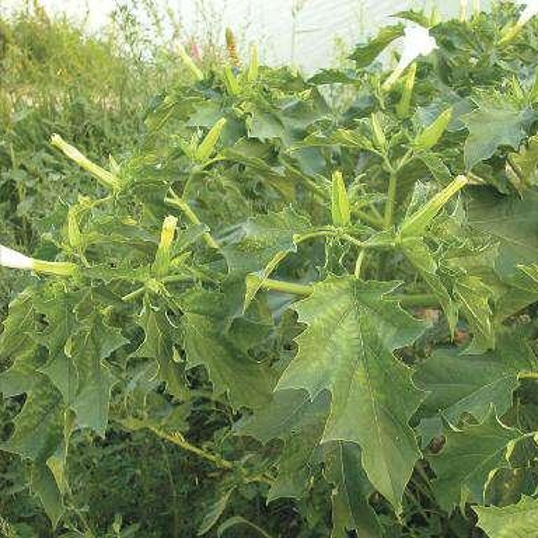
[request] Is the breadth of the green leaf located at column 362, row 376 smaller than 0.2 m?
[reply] yes
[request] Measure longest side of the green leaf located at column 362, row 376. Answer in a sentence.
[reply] I'd put the green leaf located at column 362, row 376 at 0.136 m.
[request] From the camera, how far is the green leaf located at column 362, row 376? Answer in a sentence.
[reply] That's 0.882 m.
